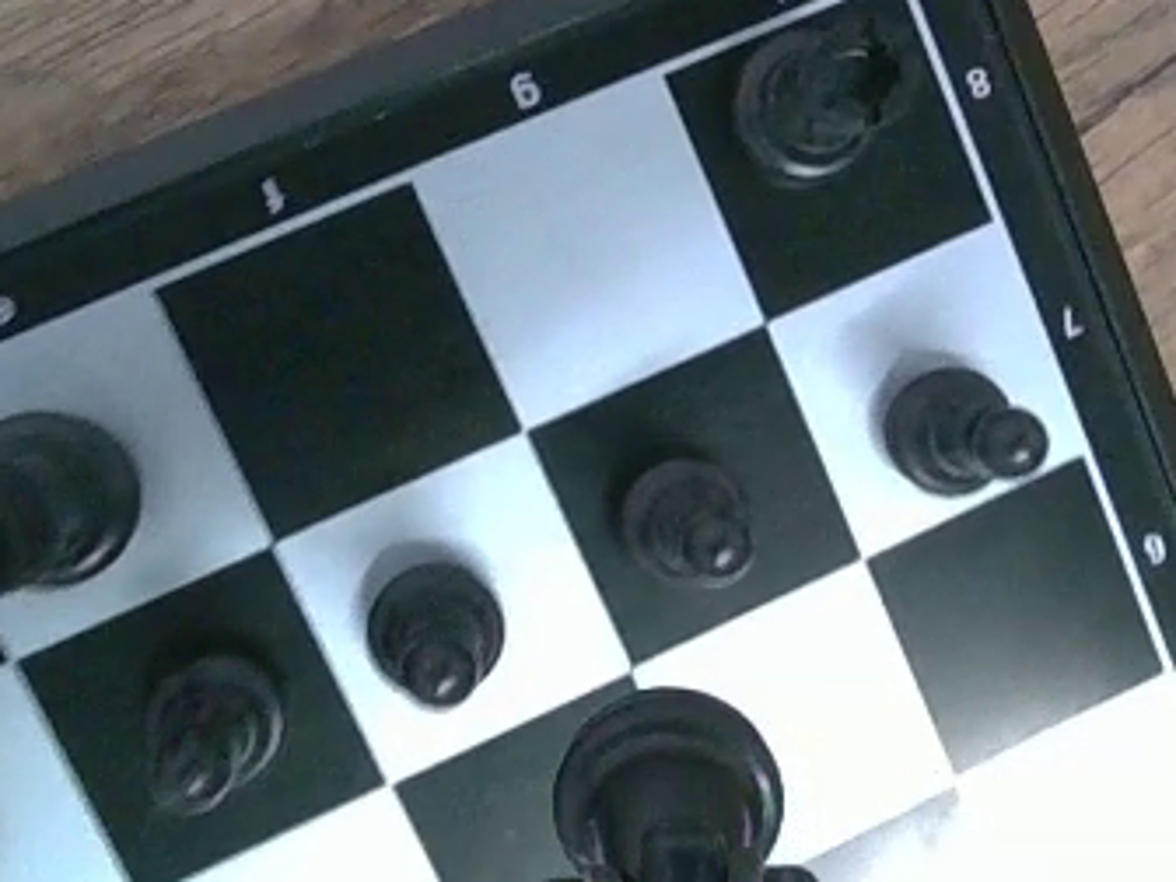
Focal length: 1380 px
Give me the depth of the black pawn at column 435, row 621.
15.6 centimeters

